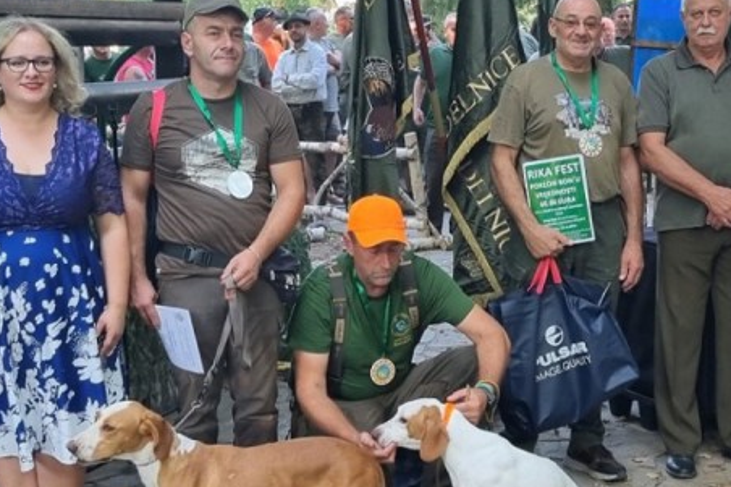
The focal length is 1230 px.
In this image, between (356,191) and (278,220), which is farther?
(356,191)

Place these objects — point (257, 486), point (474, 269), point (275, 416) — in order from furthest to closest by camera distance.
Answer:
point (474, 269) → point (275, 416) → point (257, 486)

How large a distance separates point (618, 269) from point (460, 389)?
103cm

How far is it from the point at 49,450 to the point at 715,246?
2.82 metres

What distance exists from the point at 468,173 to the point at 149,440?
222 cm

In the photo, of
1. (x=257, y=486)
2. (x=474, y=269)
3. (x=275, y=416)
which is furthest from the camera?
(x=474, y=269)

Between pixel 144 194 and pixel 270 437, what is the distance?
100 cm

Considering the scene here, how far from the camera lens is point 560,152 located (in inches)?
197

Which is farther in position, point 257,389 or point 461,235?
point 461,235

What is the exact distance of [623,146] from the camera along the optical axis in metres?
5.10

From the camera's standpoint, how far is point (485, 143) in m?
5.51

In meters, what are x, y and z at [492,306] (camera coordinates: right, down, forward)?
(0.51, 0.25, 4.93)

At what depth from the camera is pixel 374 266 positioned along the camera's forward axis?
4.22 m

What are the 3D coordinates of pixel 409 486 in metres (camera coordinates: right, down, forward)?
(0.17, 0.92, 4.68)

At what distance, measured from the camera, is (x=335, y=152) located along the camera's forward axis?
12293mm

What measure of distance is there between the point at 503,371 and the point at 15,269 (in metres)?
1.74

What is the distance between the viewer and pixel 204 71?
170 inches

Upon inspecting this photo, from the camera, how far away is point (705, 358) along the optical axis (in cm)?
554

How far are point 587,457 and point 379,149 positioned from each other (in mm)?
1641

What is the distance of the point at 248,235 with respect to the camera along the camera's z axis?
4407 millimetres

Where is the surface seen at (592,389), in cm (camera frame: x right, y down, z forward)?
(88, 57, 481)

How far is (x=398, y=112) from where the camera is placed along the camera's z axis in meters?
5.67

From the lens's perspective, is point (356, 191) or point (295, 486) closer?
point (295, 486)
